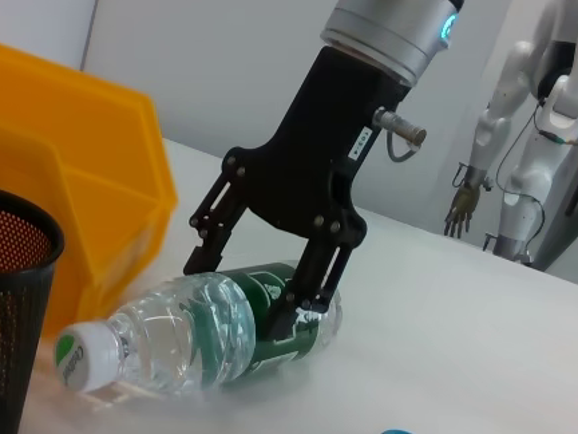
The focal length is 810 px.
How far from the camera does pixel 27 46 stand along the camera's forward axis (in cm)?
73.2

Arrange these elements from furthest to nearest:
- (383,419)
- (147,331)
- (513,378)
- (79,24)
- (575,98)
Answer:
(575,98) > (79,24) > (513,378) > (383,419) > (147,331)

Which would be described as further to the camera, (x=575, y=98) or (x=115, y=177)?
(x=575, y=98)

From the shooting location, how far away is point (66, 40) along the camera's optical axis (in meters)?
0.812

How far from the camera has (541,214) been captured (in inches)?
75.15

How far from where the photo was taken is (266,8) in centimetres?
83.0

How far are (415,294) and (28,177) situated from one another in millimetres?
371

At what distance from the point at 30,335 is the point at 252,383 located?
0.575ft

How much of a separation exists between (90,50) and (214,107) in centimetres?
14.8

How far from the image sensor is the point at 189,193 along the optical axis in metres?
0.718

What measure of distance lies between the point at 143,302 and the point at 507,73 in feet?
6.923

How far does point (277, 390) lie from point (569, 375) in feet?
0.839

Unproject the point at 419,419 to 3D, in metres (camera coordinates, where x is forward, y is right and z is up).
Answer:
(0.490, 0.076, -0.120)

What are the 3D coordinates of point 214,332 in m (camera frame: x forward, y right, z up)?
(0.413, -0.038, -0.059)

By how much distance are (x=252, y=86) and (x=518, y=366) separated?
0.411 m

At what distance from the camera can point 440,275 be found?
28.37 inches

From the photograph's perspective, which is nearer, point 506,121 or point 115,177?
point 115,177

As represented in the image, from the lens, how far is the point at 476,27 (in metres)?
0.819

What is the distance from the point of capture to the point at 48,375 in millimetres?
413

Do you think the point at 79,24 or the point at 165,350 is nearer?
the point at 165,350

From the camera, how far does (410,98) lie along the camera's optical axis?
2.781ft

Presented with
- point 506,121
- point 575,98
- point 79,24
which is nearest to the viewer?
point 79,24

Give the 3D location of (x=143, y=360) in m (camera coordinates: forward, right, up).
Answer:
(0.393, -0.070, -0.070)
